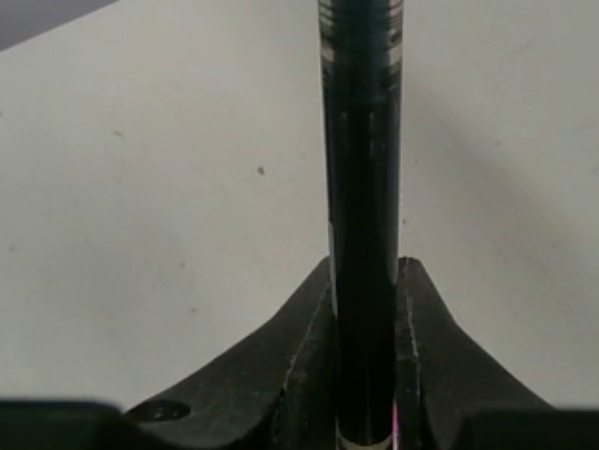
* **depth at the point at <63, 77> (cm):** 60.1
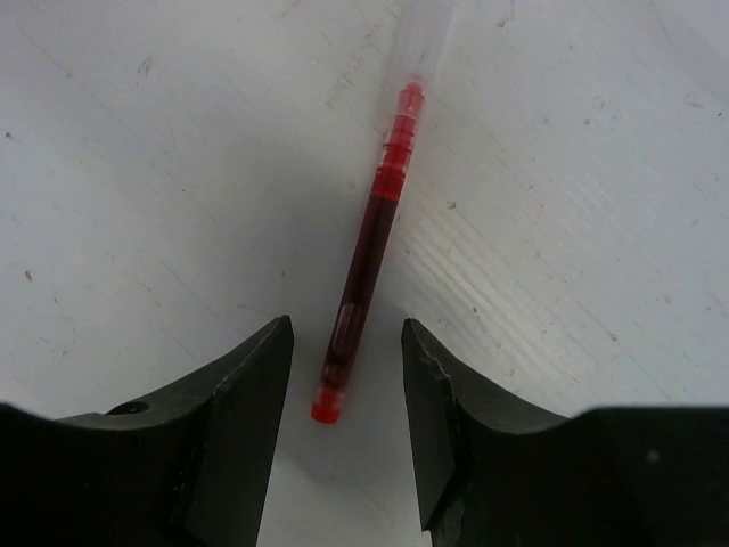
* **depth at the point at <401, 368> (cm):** 15.2
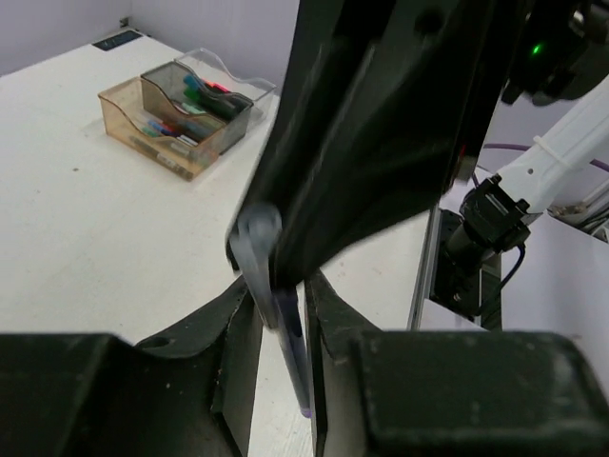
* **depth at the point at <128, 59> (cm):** 69.5
